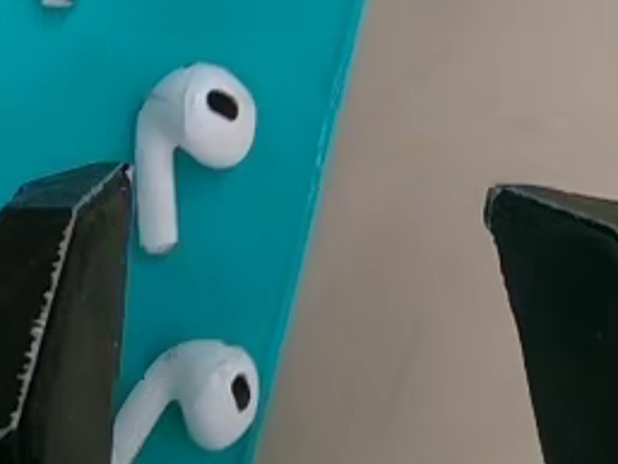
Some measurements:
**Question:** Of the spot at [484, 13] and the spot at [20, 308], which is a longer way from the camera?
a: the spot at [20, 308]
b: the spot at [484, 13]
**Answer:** b

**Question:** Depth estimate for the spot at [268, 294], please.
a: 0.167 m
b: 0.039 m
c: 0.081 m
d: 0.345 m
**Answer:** a

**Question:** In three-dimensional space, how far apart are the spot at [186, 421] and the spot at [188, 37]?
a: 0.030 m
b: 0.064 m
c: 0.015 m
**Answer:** b

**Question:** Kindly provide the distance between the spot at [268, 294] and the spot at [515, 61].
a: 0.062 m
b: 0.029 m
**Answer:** a

